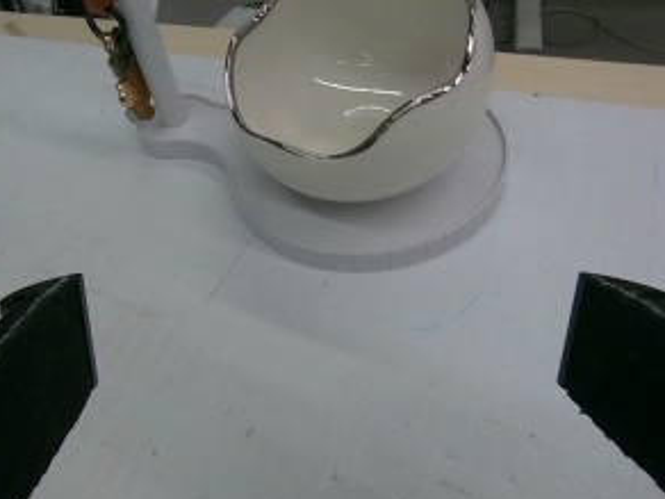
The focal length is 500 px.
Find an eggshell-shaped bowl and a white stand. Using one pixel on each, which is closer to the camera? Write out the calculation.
Eggshell-shaped bowl: at (358, 74), depth: about 29.6 cm
White stand: at (386, 233), depth: about 26.4 cm
Depths: 26.4 < 29.6
Closer to the camera: white stand
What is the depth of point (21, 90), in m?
0.460
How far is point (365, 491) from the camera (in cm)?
20.2
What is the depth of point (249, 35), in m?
0.269
